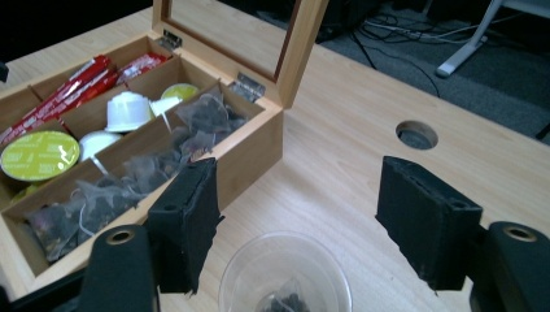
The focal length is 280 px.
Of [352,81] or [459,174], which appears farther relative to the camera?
[352,81]

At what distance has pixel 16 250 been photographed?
0.182 metres

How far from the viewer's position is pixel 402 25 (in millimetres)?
1799

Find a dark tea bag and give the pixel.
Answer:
(286, 303)

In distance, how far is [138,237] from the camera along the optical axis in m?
0.062

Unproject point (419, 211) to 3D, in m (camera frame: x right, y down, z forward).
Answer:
(0.039, 0.015, 0.076)

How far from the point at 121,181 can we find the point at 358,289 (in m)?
0.216

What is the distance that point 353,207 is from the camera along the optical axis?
284 mm

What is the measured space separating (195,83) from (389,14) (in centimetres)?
198.4

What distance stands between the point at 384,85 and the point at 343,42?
1422mm

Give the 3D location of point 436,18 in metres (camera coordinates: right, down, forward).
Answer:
(1.051, -0.887, 1.815)

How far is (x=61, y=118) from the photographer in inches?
10.35

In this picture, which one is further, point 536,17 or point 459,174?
point 536,17

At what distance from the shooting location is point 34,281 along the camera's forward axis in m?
0.169

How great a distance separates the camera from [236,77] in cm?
29.2

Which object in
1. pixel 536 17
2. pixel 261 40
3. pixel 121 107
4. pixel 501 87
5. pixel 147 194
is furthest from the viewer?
pixel 536 17

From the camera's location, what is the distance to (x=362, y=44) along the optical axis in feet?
5.455

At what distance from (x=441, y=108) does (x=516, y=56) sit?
1.747 meters
